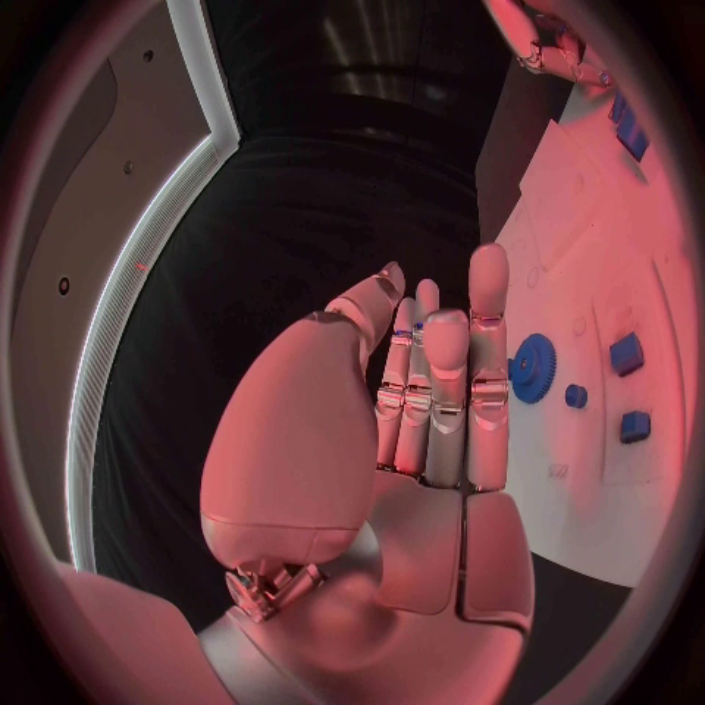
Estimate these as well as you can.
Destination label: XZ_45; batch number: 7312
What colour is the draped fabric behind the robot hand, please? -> Black
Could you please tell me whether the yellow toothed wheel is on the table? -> The toothed wheel is blue.
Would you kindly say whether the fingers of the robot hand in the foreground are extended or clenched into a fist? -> The fingers are extended rather than clenched into a fist.
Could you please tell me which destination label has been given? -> The destination label is XZ_45.
Estimate the distance that separates point column 425, row 193 and the gear near column 532, row 366. -> Close to 34.7 inches.
